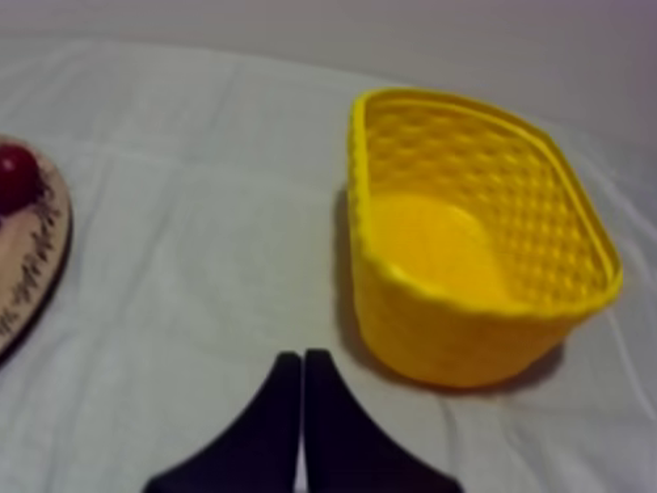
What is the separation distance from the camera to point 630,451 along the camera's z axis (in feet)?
1.00

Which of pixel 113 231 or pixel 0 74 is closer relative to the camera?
pixel 113 231

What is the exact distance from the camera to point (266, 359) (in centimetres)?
31.7

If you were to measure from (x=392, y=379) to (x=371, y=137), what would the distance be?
18.3 centimetres

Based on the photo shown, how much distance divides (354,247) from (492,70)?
0.41m

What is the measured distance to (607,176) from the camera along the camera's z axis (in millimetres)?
542

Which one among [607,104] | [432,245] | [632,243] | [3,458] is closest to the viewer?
[3,458]

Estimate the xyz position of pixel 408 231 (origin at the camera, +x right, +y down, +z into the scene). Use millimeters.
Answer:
(65, -12, 415)

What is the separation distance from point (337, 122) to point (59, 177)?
277 mm

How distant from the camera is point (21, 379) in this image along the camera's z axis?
0.27 m

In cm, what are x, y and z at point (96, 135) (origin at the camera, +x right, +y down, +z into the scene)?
(-21.9, -10.5, 43.9)

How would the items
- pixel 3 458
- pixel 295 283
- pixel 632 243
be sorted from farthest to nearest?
pixel 632 243, pixel 295 283, pixel 3 458

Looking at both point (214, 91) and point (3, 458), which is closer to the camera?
point (3, 458)

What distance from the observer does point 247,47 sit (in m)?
0.58

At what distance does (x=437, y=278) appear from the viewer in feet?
1.26

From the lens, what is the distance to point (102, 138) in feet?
1.43

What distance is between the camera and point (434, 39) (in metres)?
0.56

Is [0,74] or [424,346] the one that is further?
[0,74]

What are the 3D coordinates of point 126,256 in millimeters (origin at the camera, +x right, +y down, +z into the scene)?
(-147, 7, 352)

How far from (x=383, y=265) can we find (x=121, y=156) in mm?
287

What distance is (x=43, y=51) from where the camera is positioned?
0.53 metres

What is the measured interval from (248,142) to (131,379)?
256 mm

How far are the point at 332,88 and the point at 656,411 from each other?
46.3 centimetres
